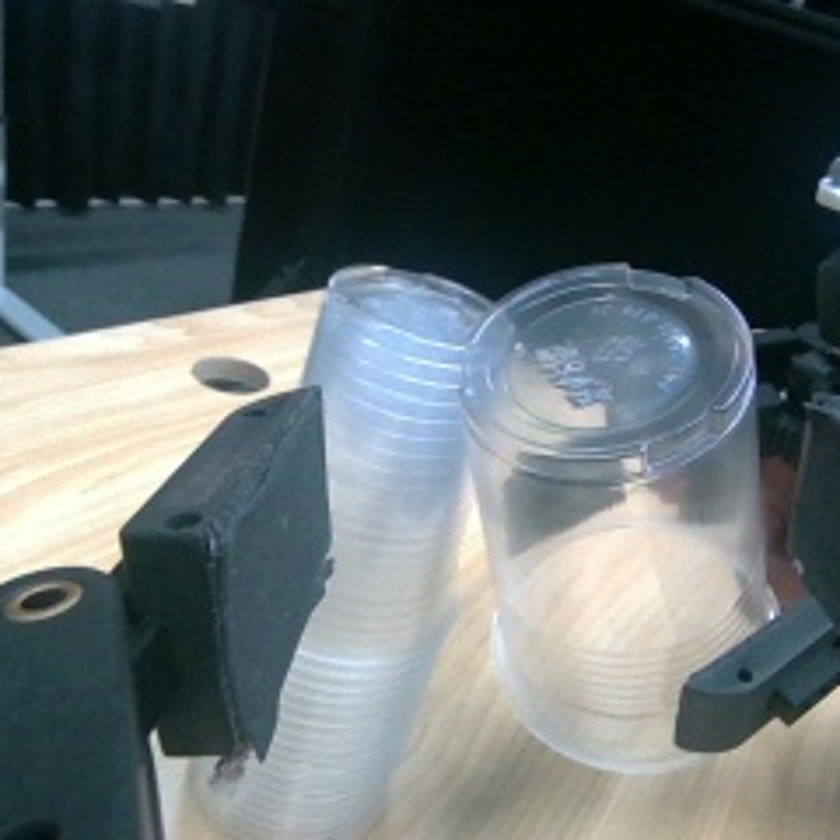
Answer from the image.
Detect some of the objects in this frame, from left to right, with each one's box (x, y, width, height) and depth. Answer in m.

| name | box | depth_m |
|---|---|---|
| stack of plastic cups | [192, 266, 298, 570] | 0.183 |
| clear plastic cup | [304, 266, 186, 388] | 0.182 |

